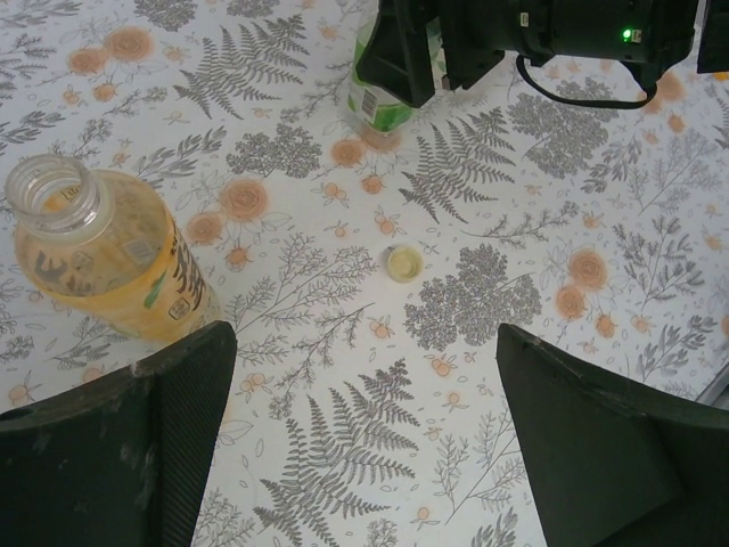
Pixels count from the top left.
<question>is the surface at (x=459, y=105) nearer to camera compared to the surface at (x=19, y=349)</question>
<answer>No.</answer>
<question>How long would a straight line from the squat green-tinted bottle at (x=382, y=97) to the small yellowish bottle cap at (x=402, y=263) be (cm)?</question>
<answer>Approx. 14.0 cm.</answer>
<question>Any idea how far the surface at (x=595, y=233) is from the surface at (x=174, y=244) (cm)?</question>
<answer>Approx. 39.7 cm.</answer>
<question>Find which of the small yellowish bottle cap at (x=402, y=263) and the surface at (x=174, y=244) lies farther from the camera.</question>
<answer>The small yellowish bottle cap at (x=402, y=263).</answer>
